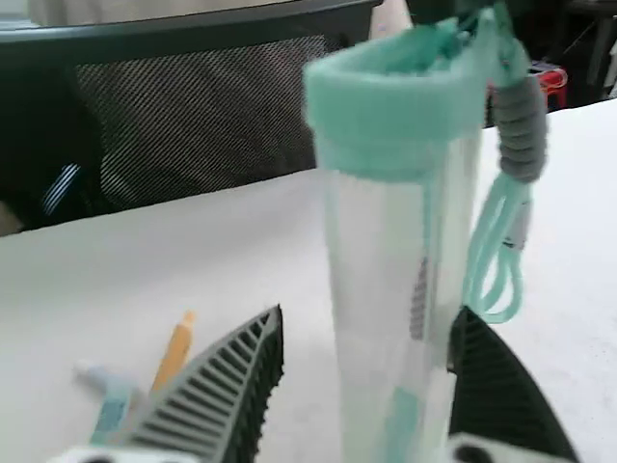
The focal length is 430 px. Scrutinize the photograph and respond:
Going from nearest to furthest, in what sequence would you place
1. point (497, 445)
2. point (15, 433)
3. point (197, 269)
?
point (497, 445)
point (15, 433)
point (197, 269)

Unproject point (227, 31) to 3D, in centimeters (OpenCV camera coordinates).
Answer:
(-6.6, -16.2, 35.3)

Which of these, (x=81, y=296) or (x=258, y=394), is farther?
(x=81, y=296)

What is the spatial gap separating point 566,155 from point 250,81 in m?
0.33

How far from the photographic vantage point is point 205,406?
92 mm

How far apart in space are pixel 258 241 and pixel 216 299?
71 millimetres

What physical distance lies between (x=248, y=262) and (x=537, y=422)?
28.2cm

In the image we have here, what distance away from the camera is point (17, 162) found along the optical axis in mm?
429

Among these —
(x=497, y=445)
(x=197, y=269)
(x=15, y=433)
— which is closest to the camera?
(x=497, y=445)

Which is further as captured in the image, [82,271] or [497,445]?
[82,271]

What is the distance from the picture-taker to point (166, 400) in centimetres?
9.1

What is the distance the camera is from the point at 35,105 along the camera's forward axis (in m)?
0.38

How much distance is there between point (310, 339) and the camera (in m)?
0.28

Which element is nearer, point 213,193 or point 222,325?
point 222,325

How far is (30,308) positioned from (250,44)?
270 mm

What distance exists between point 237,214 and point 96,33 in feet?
0.59

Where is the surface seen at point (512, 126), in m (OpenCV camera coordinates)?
(0.076, -0.039, 0.162)

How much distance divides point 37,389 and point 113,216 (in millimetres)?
186

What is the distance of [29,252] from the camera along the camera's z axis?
14.99 inches

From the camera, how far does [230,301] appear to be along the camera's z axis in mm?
316

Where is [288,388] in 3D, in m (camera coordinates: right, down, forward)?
(-0.012, 0.091, 0.256)

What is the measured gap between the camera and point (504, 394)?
91 mm

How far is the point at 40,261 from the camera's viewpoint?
37.0cm
